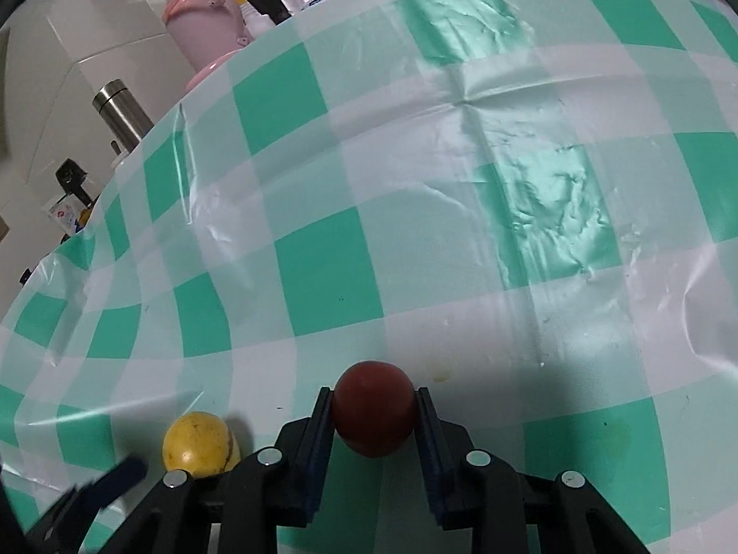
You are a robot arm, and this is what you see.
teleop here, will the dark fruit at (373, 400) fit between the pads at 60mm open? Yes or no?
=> yes
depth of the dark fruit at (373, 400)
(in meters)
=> 0.104m
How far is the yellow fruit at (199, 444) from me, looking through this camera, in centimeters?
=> 12.4cm
